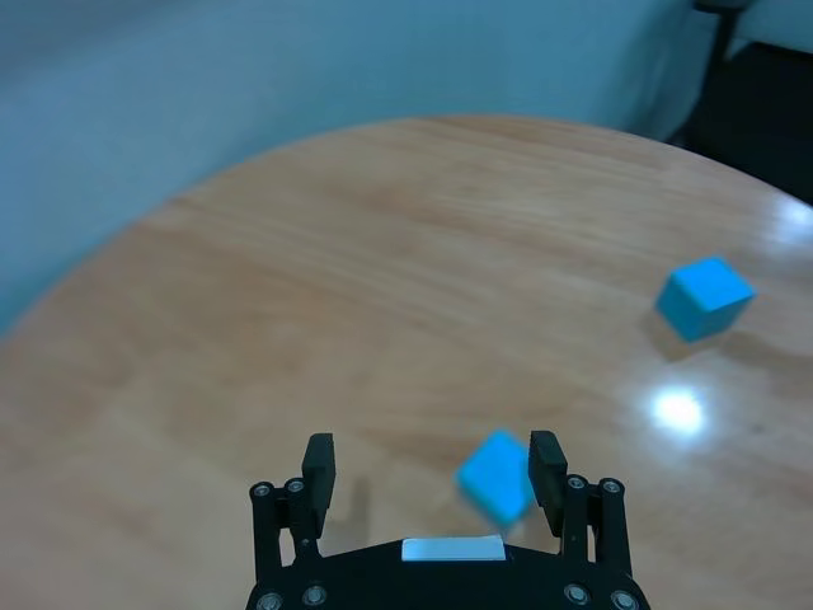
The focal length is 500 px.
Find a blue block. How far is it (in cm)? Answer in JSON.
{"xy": [704, 295], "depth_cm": 25.7}
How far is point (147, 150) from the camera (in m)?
0.370
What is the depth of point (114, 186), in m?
0.364
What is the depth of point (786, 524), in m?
0.217
